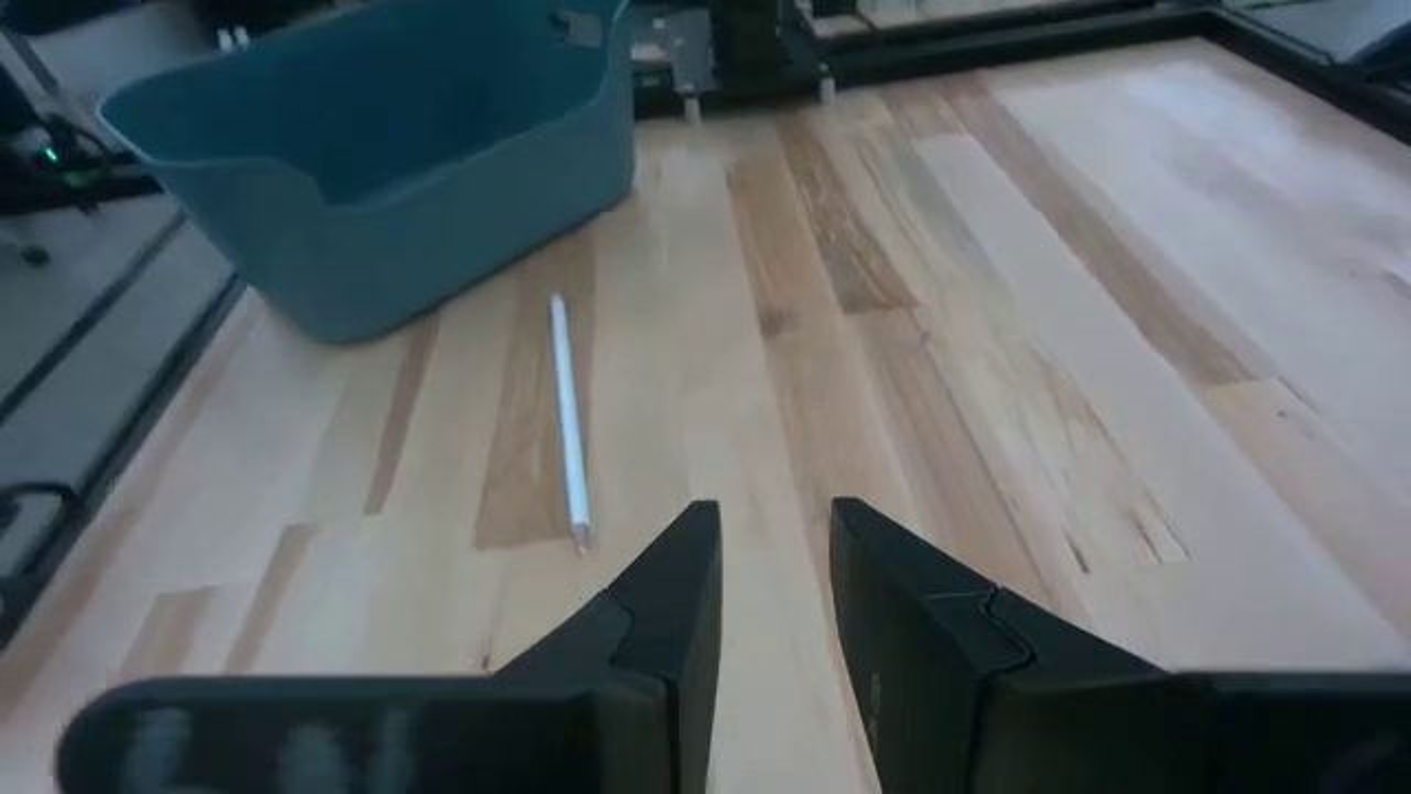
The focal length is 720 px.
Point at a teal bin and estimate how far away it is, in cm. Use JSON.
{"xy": [380, 151], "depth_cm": 50.8}
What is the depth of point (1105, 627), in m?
0.24
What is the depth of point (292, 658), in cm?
26.3
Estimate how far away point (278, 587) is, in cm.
28.7
